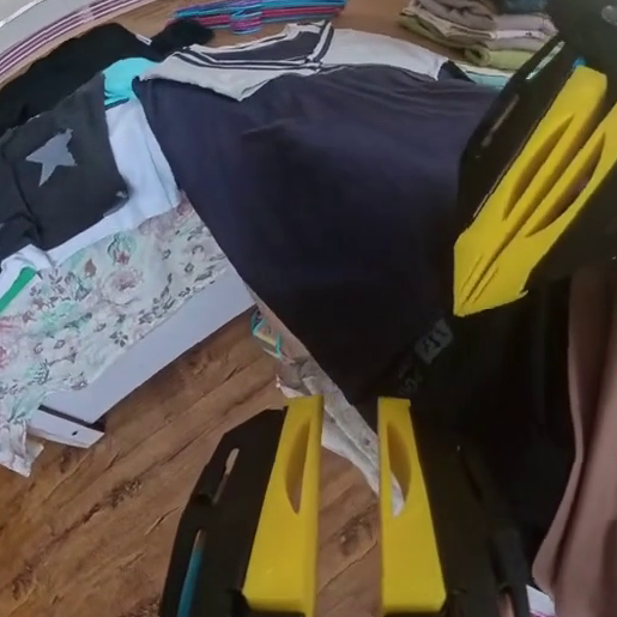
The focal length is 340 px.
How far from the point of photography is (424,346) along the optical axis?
18.6 centimetres

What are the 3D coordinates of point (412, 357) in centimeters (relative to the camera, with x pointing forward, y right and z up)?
(18.9, 6.0, -2.7)

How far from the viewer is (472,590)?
0.045 m

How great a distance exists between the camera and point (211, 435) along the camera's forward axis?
835 mm

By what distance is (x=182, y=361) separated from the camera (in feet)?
3.105

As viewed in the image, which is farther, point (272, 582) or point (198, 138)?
point (198, 138)

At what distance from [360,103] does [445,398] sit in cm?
40.5

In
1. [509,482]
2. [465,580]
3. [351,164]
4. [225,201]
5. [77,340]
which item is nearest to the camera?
[465,580]

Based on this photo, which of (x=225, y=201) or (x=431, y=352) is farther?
(x=225, y=201)

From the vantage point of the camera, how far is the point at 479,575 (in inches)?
1.87

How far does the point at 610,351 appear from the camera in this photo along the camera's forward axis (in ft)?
0.361

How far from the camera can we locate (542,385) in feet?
0.447

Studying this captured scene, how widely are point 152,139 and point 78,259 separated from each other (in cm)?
20.3

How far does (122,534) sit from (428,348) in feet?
3.149

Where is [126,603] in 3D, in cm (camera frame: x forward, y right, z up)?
(60.2, -53.5, -72.9)

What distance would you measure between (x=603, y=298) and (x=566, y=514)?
10.8cm

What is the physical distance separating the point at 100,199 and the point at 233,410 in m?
0.626

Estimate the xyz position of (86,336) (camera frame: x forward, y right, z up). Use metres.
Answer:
(0.558, -0.408, -0.028)

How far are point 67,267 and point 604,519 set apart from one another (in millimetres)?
635

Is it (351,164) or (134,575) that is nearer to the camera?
(351,164)

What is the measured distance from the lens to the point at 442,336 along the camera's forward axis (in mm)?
181

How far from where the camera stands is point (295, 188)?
313 mm

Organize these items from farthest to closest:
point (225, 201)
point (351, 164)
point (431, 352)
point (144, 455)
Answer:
point (144, 455) → point (225, 201) → point (351, 164) → point (431, 352)
